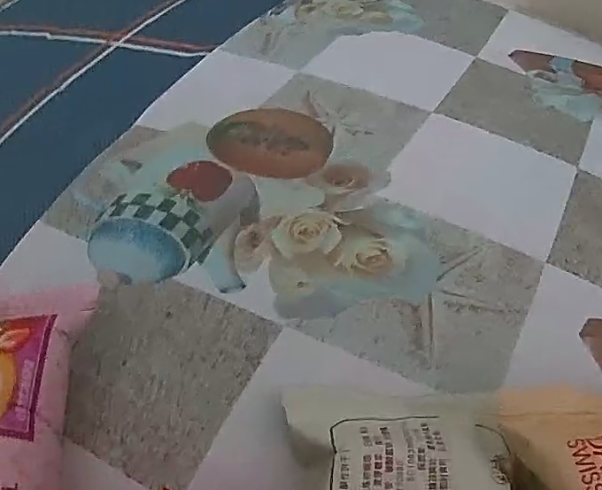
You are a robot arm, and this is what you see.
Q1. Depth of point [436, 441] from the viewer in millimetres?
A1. approximately 117 mm

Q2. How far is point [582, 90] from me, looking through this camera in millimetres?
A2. approximately 248 mm

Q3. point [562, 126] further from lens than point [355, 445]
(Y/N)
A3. Y

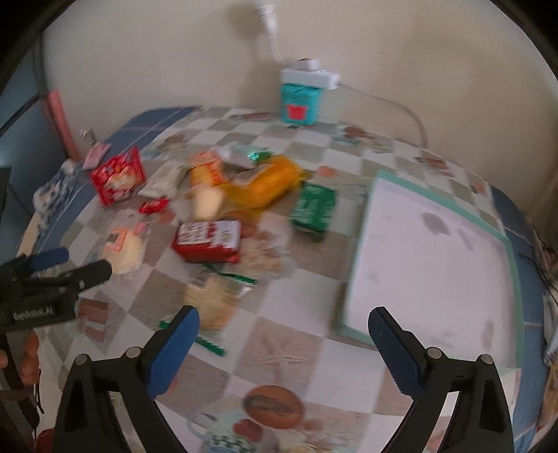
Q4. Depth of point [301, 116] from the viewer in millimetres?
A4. approximately 391 mm

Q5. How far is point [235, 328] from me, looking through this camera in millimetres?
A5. approximately 175 mm

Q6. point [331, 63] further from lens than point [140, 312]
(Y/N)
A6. Y

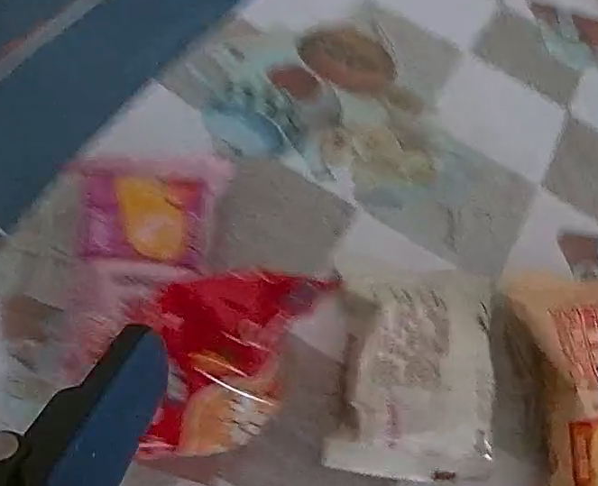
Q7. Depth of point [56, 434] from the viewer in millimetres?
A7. approximately 77 mm

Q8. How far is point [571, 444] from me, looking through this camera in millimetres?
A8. approximately 169 mm

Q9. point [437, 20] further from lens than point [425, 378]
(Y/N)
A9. Y

